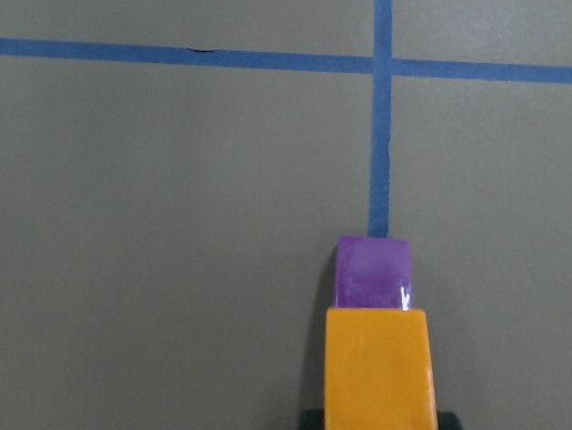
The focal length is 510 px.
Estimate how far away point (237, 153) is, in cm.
25.5
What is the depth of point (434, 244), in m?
0.243
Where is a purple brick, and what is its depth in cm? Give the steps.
Location: (373, 266)
Endpoints: (335, 271), (409, 274)
Size in pixels = sqrt((409 - 335)^2 + (274 - 271)^2) = 74 px
Physical size: about 3.1 cm
Depth = focal length * physical size / size in pixels = 510 * 3.1 / 74 = 21.4 cm
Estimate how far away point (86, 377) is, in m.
0.222
